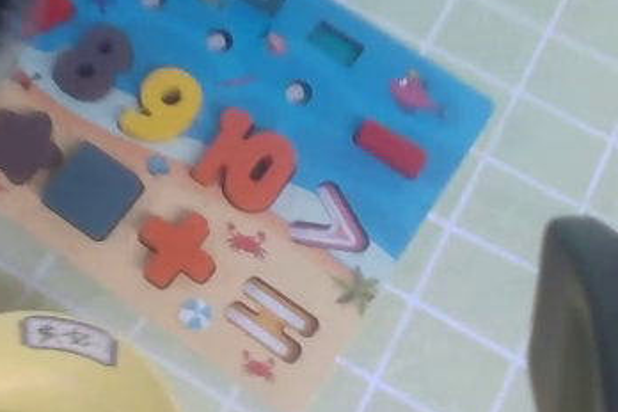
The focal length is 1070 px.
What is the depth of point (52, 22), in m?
0.500
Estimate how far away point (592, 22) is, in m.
0.529
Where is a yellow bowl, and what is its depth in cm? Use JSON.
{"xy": [48, 372], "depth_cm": 42.3}
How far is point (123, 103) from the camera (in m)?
0.485
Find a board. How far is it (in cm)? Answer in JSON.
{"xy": [233, 150], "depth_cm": 47.4}
